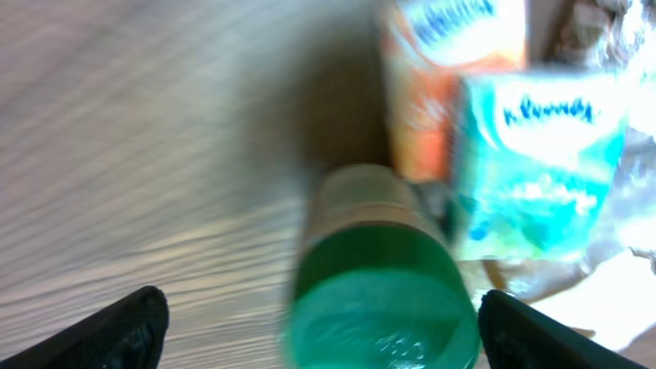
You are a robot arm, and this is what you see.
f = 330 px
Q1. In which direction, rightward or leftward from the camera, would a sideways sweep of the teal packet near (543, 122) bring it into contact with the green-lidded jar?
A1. leftward

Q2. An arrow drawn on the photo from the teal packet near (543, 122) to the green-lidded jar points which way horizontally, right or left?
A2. left

